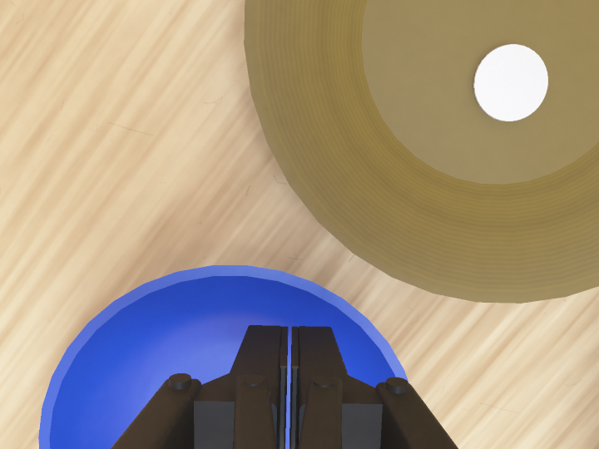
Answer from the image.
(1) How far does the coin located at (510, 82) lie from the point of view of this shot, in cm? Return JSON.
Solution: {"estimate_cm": 17.8}
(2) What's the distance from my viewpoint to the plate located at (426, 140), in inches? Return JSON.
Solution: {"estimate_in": 7.2}
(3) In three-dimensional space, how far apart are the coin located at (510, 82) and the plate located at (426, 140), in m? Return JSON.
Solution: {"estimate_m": 0.030}
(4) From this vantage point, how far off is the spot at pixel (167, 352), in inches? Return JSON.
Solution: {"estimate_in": 7.4}
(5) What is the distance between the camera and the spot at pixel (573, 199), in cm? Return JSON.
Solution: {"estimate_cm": 18.2}
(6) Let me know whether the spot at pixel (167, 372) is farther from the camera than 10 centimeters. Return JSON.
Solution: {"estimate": true}
